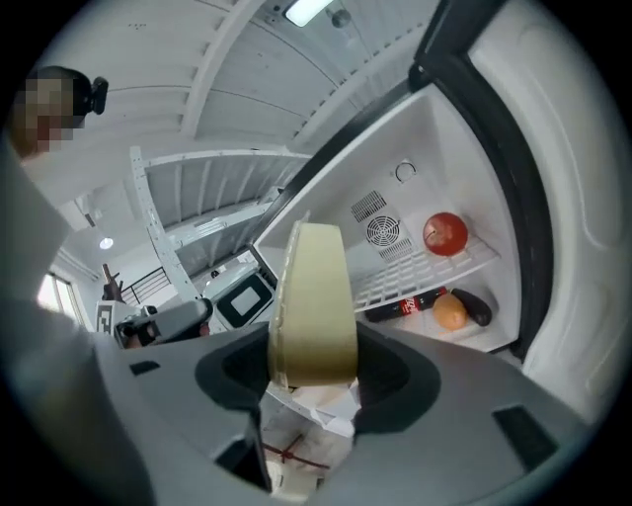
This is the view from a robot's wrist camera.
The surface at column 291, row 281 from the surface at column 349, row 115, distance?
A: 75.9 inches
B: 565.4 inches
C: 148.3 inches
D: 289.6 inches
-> C
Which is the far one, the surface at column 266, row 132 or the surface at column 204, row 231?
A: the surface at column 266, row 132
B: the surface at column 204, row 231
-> A
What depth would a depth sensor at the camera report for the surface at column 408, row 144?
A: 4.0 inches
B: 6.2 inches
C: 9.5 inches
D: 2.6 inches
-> C
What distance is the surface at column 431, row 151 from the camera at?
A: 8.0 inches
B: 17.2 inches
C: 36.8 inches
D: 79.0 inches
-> A
